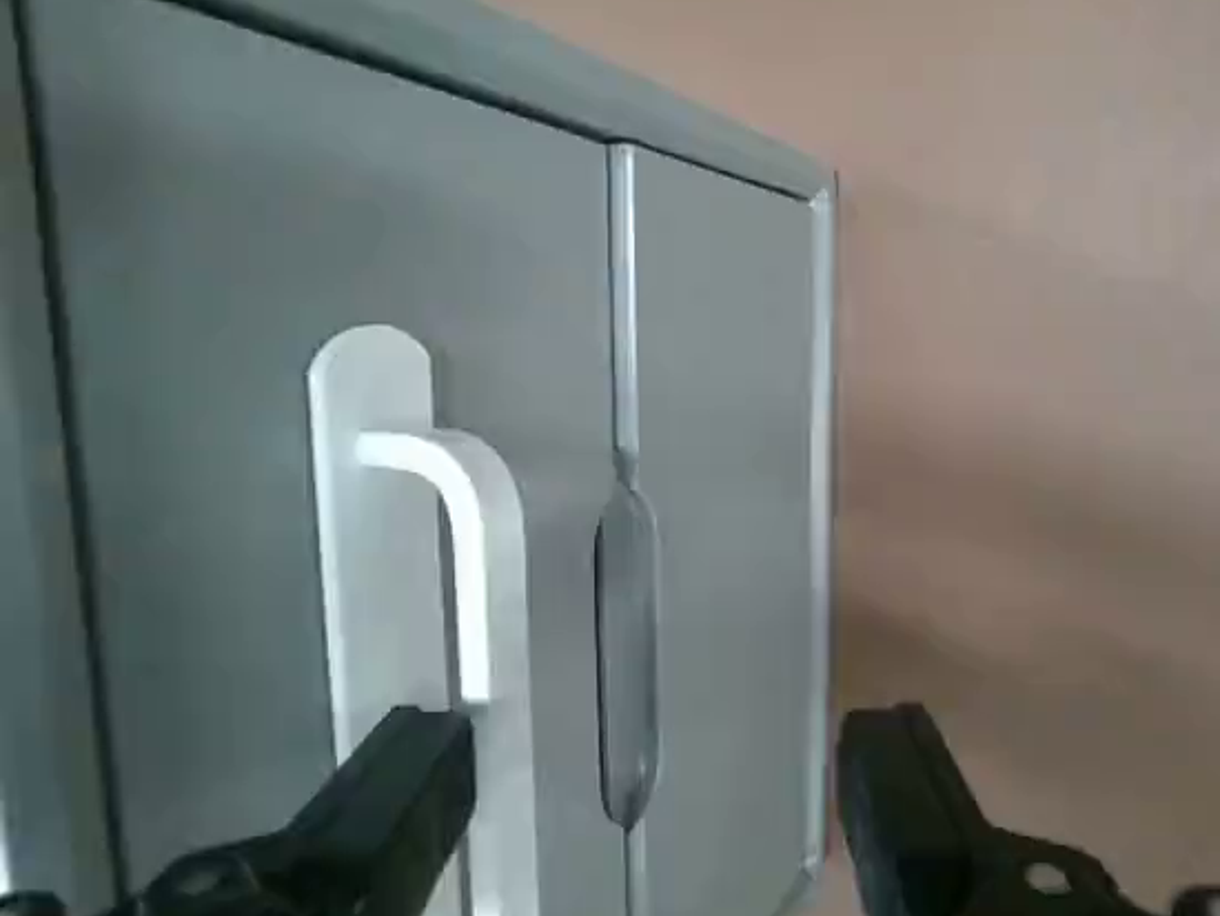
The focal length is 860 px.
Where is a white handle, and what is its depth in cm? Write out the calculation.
Location: (391, 646)
Edges: (330, 660), (527, 645)
Size in pixels = √((527 − 330)² + (660 − 645)²) = 198 px
Real size ≈ 3.9 cm
Distance from the camera = focal length × real size ÷ size in pixels = 860 × 3.9 ÷ 198 = 16.9 cm
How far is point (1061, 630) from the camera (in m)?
0.36
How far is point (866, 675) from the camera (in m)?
0.41
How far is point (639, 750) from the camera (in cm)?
27.7
